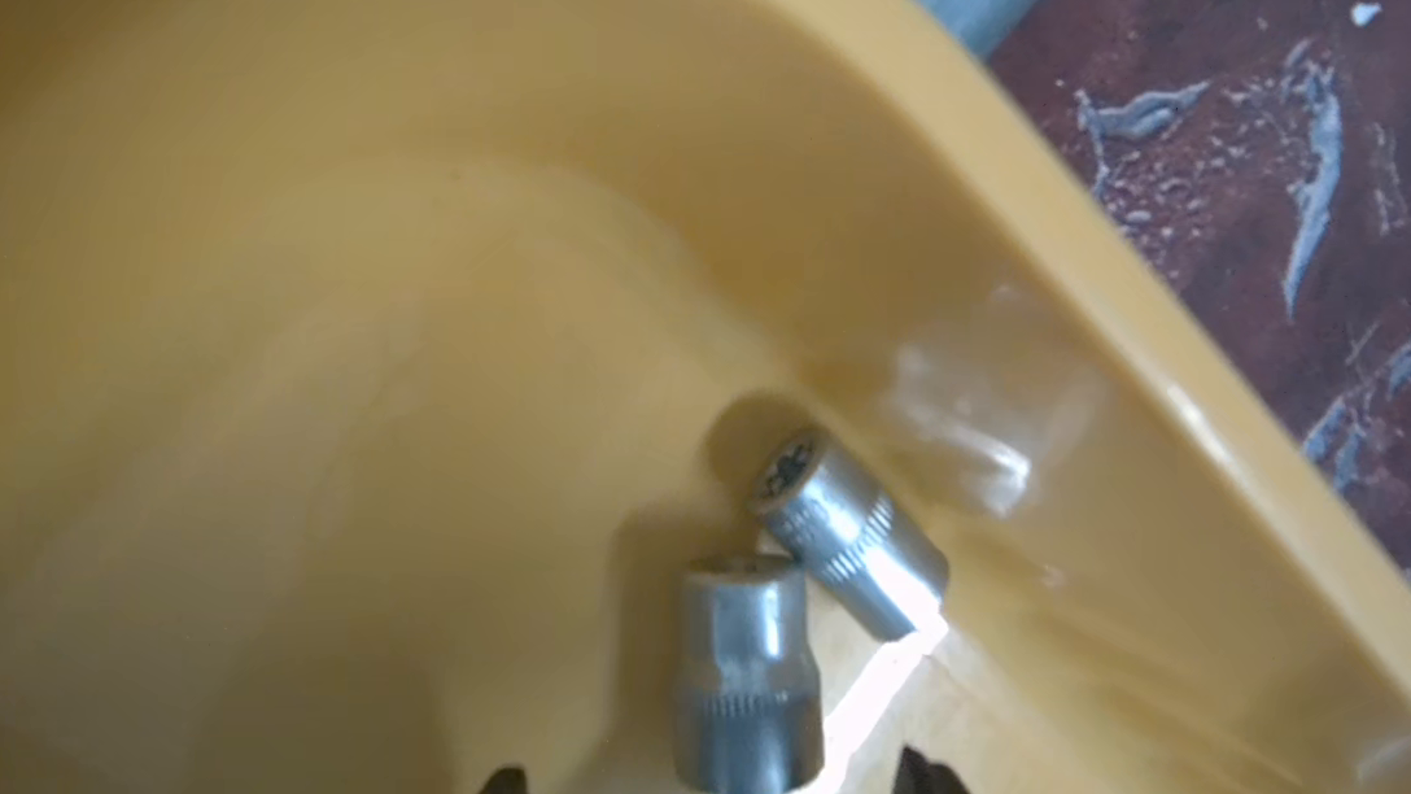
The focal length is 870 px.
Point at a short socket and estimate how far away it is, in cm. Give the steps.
Pixel: (820, 502)
Opposite edges: (816, 576), (893, 499)
Size in the image = sqrt((893 - 816)^2 + (576 - 499)^2) = 109 px
Physical size: about 1.3 cm
Distance = focal length * physical size / size in the image = 870 * 1.3 / 109 = 10.4 cm
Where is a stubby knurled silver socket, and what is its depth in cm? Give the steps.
Pixel: (751, 709)
Opposite edges: (678, 676), (818, 676)
Size in the image = 818 - 678 = 140 px
Physical size: about 1.7 cm
Distance = focal length * physical size / size in the image = 870 * 1.7 / 140 = 10.6 cm
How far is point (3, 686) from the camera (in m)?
0.097
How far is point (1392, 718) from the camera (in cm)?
6.7
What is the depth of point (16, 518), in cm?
9.6
